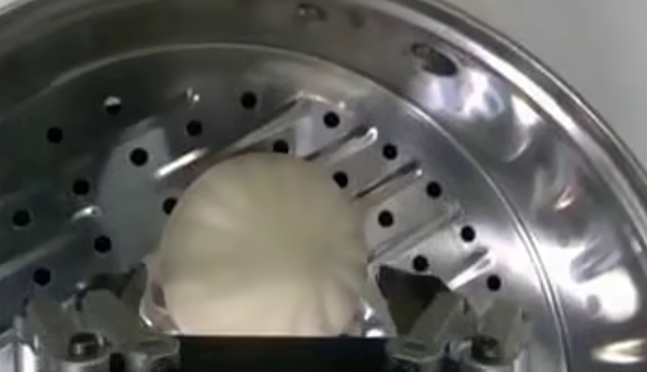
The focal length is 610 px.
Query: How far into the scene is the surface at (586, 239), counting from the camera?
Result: 0.231 m
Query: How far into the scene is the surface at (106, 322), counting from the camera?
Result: 0.158 m
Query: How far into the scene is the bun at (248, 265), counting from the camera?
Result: 0.199 m
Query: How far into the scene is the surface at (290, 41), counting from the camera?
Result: 0.233 m
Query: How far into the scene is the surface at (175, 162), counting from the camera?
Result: 0.236 m
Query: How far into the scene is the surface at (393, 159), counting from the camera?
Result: 0.260 m
